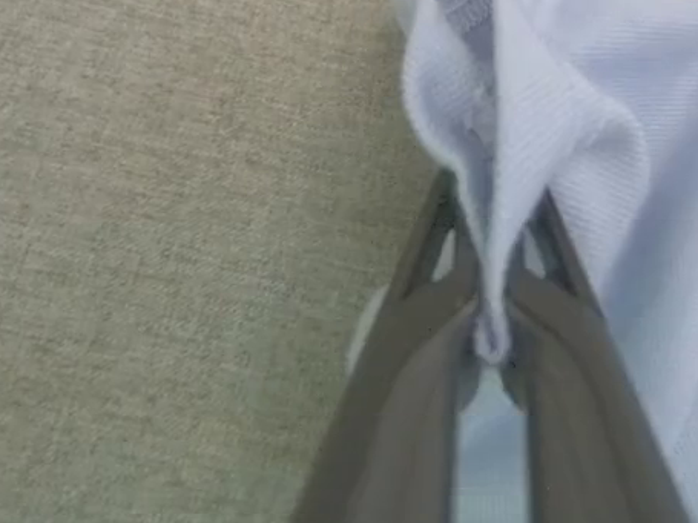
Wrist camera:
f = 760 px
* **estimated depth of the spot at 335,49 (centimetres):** 17.8
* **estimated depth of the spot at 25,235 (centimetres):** 16.1
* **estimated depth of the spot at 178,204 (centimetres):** 16.5
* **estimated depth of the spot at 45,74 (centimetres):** 16.9
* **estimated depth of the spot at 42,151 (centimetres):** 16.5
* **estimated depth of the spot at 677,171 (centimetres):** 15.0
